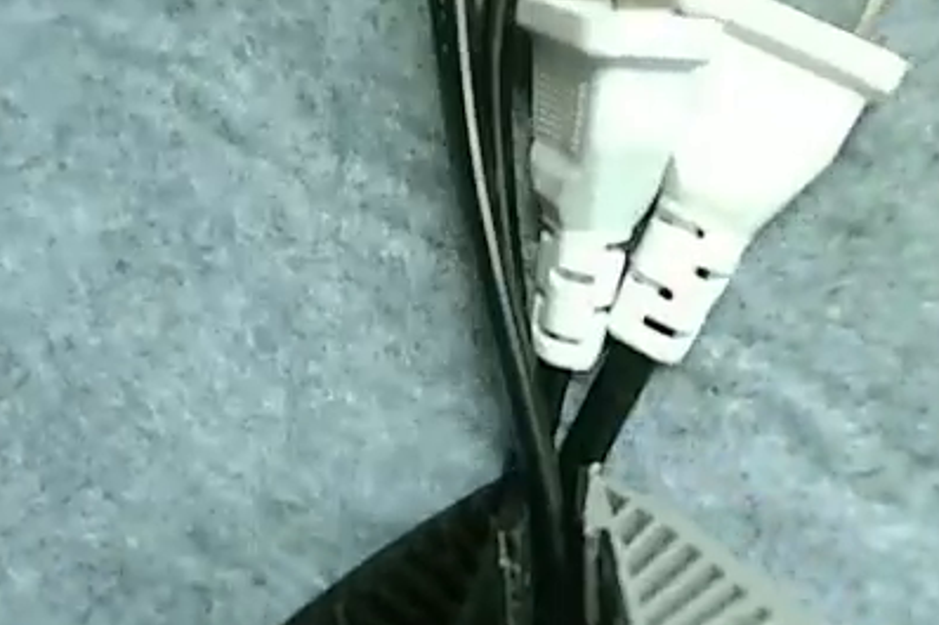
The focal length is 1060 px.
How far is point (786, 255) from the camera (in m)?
0.106
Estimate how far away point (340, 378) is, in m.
0.114
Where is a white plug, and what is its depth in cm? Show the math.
Position in the image: (789, 81)
Endpoints: (651, 355), (800, 13)
Size in pixels = sqrt((800 - 651)^2 + (355 - 13)^2) = 373 px
True size ≈ 3.6 cm
Distance from the camera = focal length * true size / size in pixels = 1060 * 3.6 / 373 = 10.2 cm
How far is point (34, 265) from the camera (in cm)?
11.6
